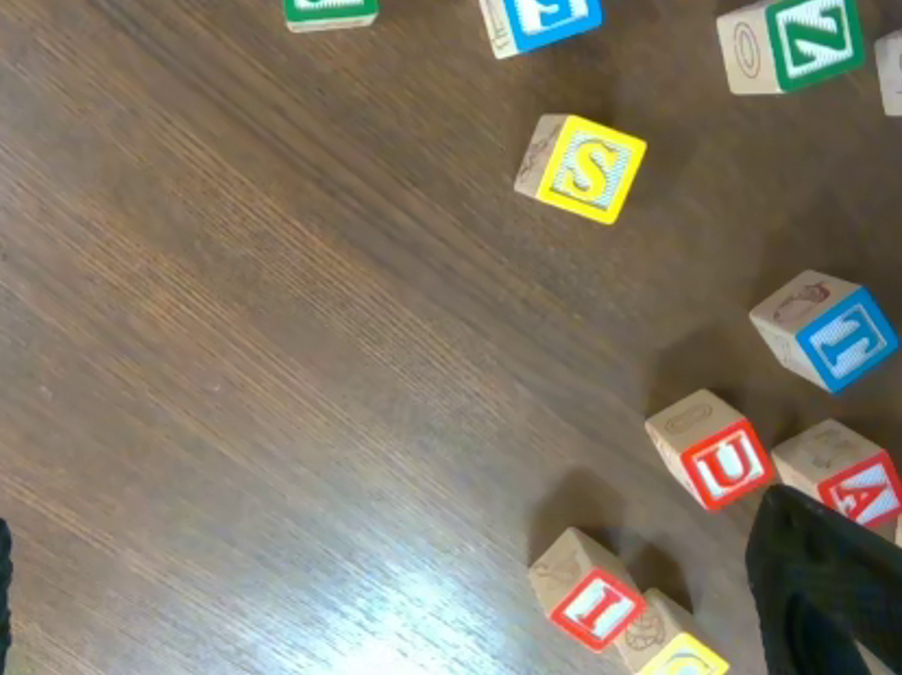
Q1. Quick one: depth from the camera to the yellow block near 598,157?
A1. The yellow block near 598,157 is at a depth of 24.0 cm.

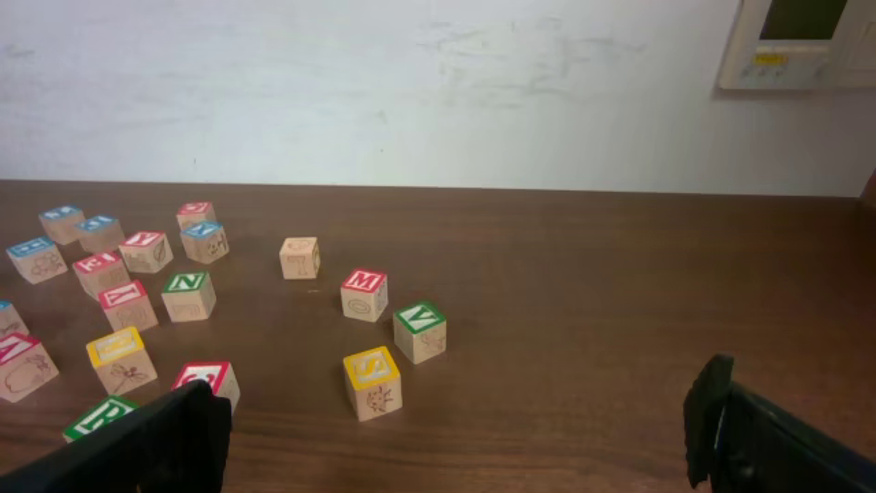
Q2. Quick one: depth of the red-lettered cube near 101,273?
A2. The red-lettered cube near 101,273 is at a depth of 38.8 cm.

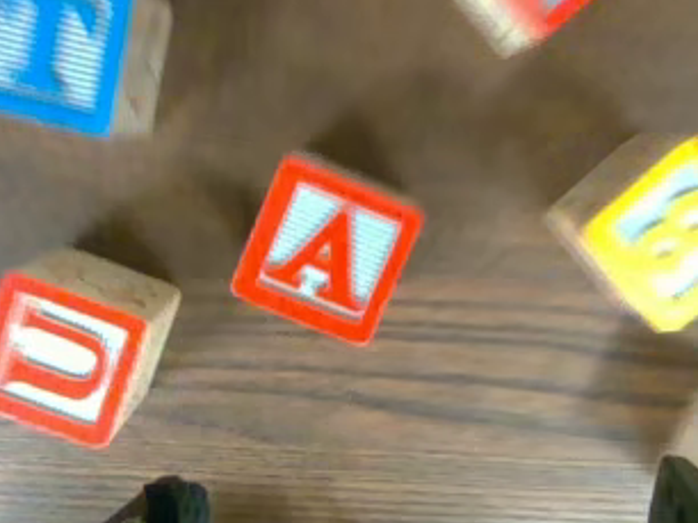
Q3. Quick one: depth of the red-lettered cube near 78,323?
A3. The red-lettered cube near 78,323 is at a depth of 14.8 cm.

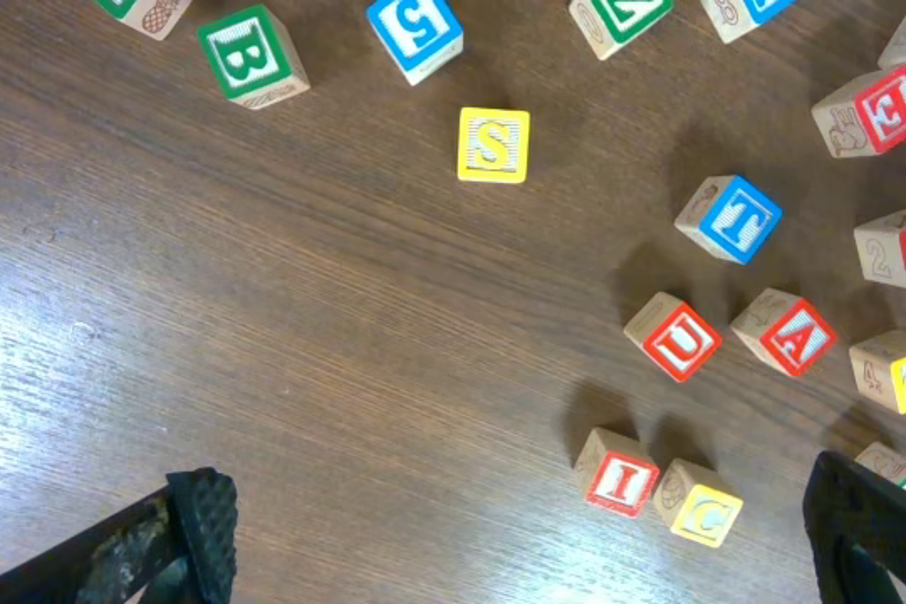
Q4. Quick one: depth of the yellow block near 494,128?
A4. The yellow block near 494,128 is at a depth of 23.6 cm.

